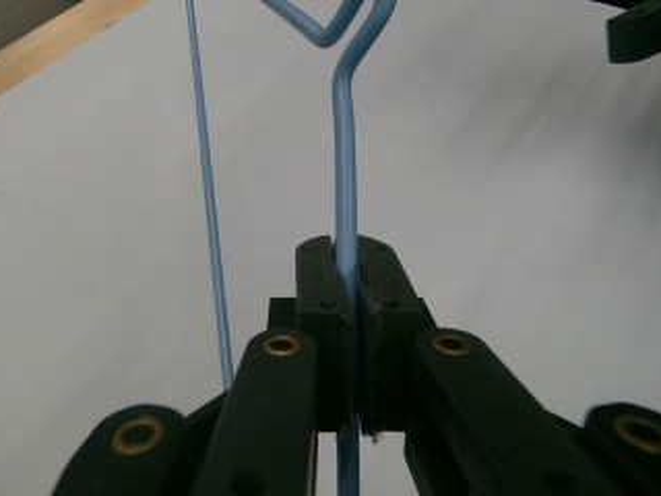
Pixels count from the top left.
(1) How far from the surface at x=23, y=288 is the surface at x=147, y=199?
Solution: Roughly 93 millimetres
(2) Work out how much farther the surface at x=44, y=263 lies from the camera than the surface at x=488, y=399 does.
Solution: Roughly 206 millimetres
(3) Estimate how far from the lens the surface at x=149, y=296 is.
Solution: Roughly 258 millimetres
(4) what is distance of the surface at x=529, y=133 to the camera
Solution: Roughly 329 millimetres
(5) the camera and the surface at x=147, y=199 less than 200 millimetres apart?
Solution: No
(6) Quick one: depth of the surface at x=23, y=288?
Solution: Roughly 259 millimetres
(7) How far is the surface at x=149, y=296 to the surface at x=488, y=399?
Solution: Roughly 234 millimetres
